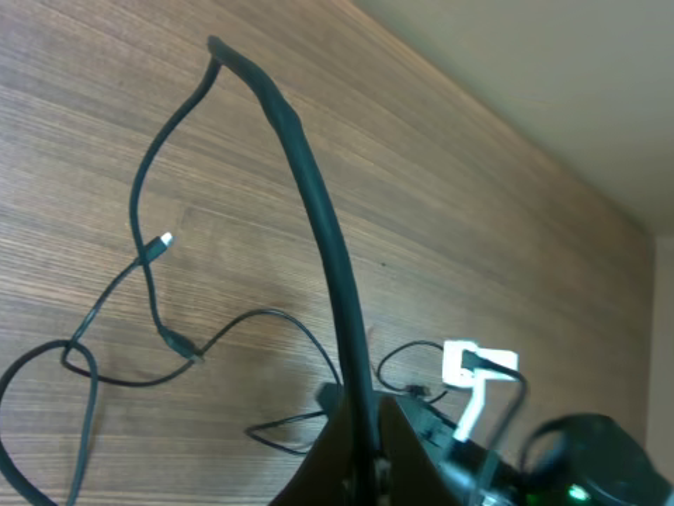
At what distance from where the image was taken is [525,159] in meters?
0.67

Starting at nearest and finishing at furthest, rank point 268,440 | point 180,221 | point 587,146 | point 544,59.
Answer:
point 180,221, point 268,440, point 544,59, point 587,146

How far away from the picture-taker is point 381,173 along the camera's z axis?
0.51 meters

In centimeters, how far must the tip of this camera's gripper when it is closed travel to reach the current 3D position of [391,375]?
41.7

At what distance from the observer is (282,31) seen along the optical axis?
1.481 ft

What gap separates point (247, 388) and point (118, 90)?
0.27 metres

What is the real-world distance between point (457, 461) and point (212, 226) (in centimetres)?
26.9

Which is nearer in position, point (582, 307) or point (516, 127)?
point (516, 127)

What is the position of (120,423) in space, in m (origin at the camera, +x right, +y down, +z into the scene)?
(-0.161, 0.127, 0.351)

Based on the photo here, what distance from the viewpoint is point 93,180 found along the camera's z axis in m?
0.35

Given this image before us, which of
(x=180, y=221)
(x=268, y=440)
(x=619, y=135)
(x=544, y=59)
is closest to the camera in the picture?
(x=180, y=221)

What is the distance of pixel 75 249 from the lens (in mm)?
344

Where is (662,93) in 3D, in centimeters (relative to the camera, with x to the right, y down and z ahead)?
(40.1, -19.7, 52.6)

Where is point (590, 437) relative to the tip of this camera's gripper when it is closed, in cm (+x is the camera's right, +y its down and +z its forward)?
(14.6, 7.8, 16.6)

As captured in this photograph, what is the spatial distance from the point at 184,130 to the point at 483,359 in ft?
1.01

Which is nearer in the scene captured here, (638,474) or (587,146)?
(638,474)

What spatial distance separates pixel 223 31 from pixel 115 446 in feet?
1.16

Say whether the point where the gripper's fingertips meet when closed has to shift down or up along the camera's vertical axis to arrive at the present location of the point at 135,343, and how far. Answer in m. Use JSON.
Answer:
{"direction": "down", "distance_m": 0.035}

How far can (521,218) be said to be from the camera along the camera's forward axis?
0.65m

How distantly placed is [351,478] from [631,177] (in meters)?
0.84

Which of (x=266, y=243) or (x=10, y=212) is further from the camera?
(x=266, y=243)

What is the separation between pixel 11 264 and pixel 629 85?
646mm

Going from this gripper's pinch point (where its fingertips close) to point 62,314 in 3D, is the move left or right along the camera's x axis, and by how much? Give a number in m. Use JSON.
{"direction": "left", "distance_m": 0.200}

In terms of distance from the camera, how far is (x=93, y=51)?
36.0cm

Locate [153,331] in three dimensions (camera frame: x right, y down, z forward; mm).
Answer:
(-143, 61, 368)

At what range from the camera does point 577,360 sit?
0.71m

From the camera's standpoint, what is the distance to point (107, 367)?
0.35 meters
